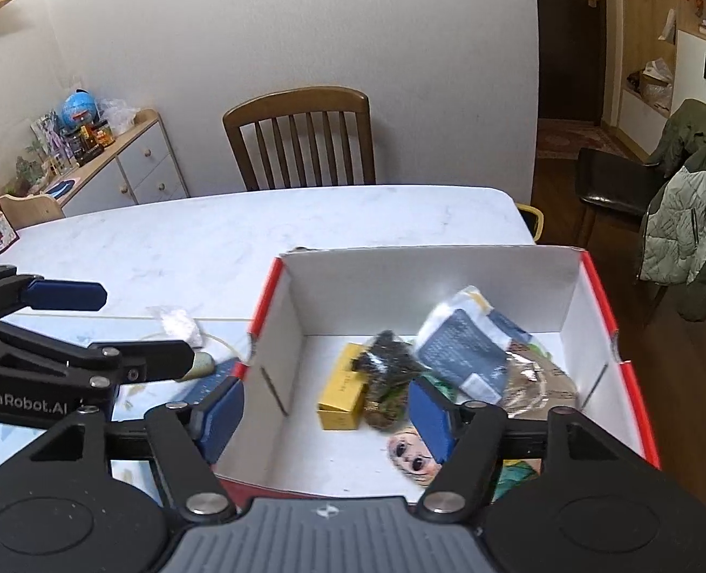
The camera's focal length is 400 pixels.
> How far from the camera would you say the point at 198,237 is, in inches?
Looks like 23.9 in.
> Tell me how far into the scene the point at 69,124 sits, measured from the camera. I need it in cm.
The point at 69,124 sits about 104.3 cm away.
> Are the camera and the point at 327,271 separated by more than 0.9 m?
No.
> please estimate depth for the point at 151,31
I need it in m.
Around 1.004 m.
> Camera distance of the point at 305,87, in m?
The point at 305,87 sits about 1.151 m away.
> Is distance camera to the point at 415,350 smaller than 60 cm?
Yes.
